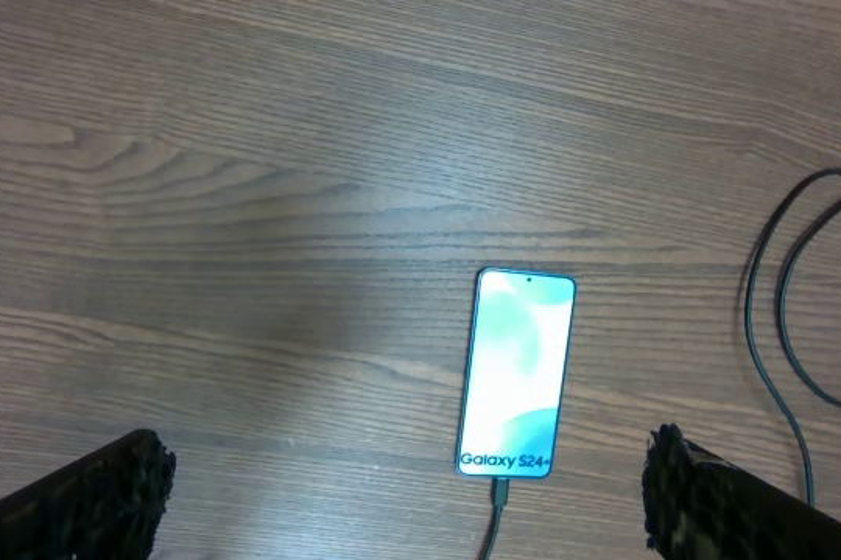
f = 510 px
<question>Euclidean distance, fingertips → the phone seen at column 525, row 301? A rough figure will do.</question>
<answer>291 millimeters</answer>
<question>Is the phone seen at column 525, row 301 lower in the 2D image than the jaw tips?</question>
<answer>no</answer>
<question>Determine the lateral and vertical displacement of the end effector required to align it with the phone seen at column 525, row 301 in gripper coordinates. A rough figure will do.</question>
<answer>82 millimeters to the right and 105 millimeters down</answer>
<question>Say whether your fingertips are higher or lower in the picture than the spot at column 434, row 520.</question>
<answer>higher</answer>
